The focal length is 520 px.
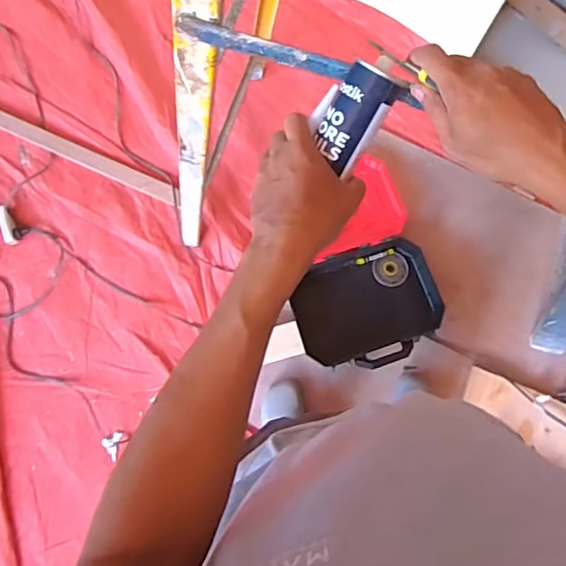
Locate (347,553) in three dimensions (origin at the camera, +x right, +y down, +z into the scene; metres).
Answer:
(0.033, 0.126, 0.287)

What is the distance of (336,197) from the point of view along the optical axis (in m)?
0.428

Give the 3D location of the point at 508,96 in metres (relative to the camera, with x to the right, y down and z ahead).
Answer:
(0.164, -0.135, 0.348)

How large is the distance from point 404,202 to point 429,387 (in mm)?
467

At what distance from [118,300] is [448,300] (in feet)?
2.856

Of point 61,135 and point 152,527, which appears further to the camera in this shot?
point 61,135

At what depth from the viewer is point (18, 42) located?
156.9 cm

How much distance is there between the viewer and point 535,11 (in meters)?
1.373

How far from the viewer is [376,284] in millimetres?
1371

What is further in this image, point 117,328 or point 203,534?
point 117,328

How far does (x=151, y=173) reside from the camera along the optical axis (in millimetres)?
1476

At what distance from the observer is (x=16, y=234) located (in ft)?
4.884

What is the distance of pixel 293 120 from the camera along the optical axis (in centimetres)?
43.5

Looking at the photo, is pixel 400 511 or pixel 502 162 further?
pixel 502 162

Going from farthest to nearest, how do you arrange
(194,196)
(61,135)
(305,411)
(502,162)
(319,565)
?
(61,135)
(305,411)
(194,196)
(502,162)
(319,565)

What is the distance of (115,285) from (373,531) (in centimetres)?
125.8

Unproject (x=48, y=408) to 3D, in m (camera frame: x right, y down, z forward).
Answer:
(-0.582, 0.288, 1.443)

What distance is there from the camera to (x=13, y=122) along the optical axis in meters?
1.521

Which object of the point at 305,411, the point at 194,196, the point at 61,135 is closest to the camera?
the point at 194,196

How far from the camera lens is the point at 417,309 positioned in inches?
52.68

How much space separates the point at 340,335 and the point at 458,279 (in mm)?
357

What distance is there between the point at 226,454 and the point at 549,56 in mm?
1571
